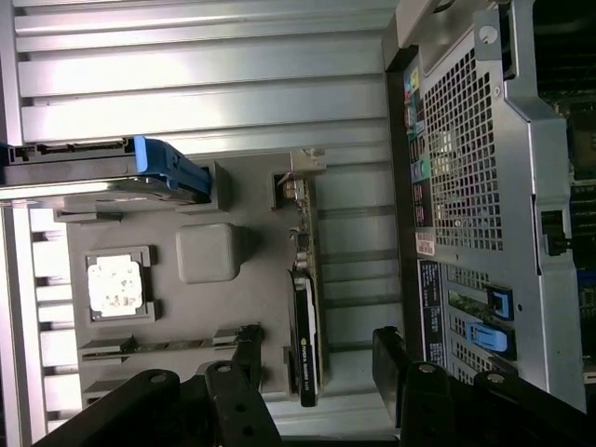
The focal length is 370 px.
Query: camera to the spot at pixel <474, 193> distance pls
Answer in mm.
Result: ~209 millimeters
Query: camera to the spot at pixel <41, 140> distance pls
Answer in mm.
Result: ~324 millimeters
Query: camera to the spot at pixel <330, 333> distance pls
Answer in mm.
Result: ~328 millimeters
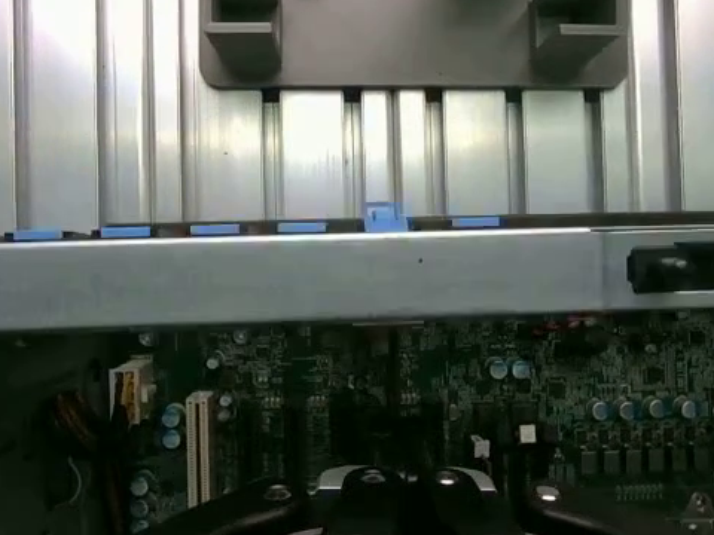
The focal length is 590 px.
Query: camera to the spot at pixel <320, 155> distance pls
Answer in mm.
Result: ~284 millimeters
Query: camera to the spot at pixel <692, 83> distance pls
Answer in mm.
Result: ~289 millimeters
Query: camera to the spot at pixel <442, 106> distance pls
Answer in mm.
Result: ~286 millimeters
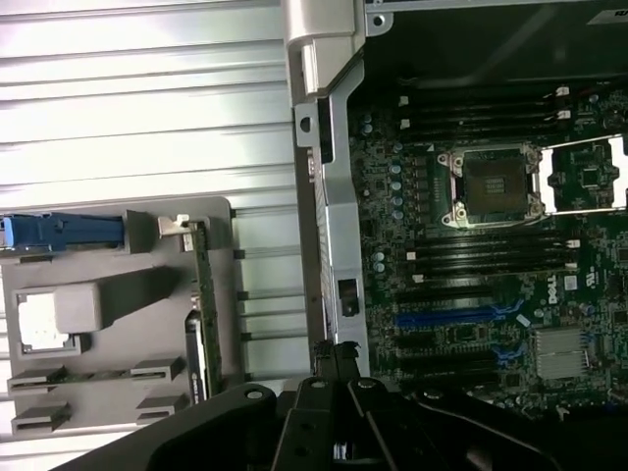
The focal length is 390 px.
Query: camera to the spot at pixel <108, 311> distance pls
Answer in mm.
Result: ~233 millimeters
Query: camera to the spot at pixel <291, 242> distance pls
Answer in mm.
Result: ~371 millimeters
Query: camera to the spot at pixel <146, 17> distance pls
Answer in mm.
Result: ~365 millimeters
